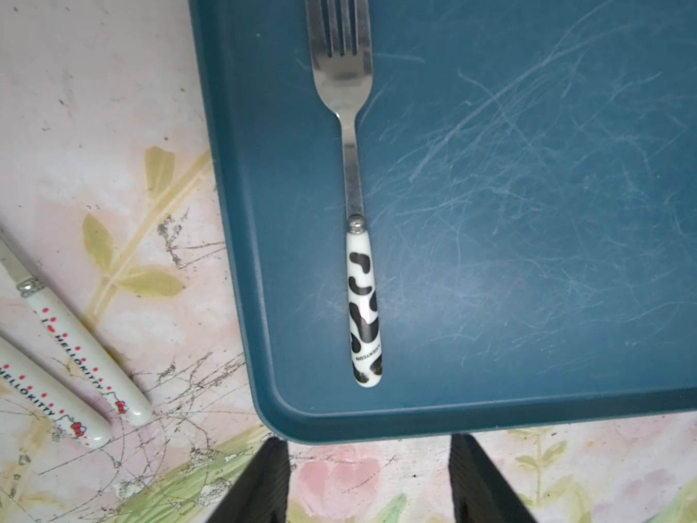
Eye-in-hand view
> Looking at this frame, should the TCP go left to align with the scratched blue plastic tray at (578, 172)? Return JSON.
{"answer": false}
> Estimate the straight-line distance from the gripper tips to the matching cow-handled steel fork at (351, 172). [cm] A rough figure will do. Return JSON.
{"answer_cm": 10}
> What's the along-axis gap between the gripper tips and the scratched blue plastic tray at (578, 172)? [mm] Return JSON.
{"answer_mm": 100}
